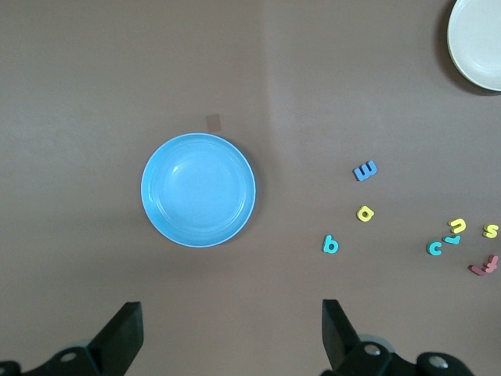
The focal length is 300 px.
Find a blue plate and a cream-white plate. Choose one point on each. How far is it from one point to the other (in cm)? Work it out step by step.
Blue plate: at (197, 183), depth ≈ 54.2 cm
Cream-white plate: at (473, 31), depth ≈ 50.7 cm
Offset in the image plane ≈ 53.5 cm
Depth offset = 54.2 - 50.7 = 3.5 cm
Distance = sqrt(offset in the image plane^2 + depth offset^2) = sqrt(53.5^2 + 3.5^2) = 53.6 cm
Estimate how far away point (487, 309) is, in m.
0.559
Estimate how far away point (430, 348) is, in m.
0.570
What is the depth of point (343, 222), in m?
0.548
